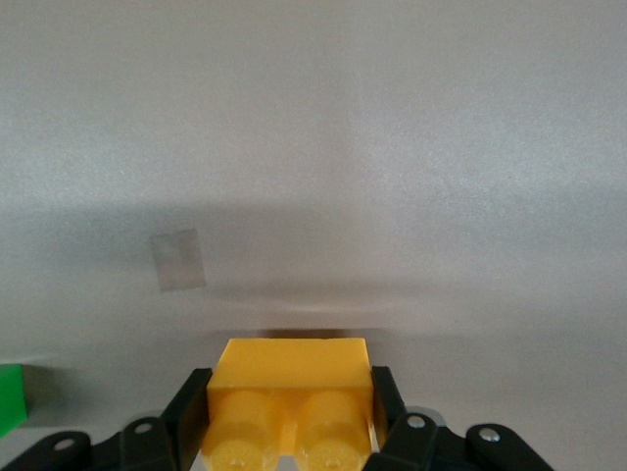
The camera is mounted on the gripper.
Between the yellow block seen at 291,392 and point 253,71, which is at greater depth?
(A) point 253,71
(B) the yellow block seen at 291,392
A
Kindly provide the distance between point 343,305 and point 473,69.
(A) 22.8 centimetres
(B) 13.0 centimetres
(C) 40.0 centimetres
B
Checking: how far is point 567,262 from my camera right now?
(A) 31.2 centimetres
(B) 11.5 centimetres
(C) 18.9 centimetres
(D) 6.9 centimetres
C
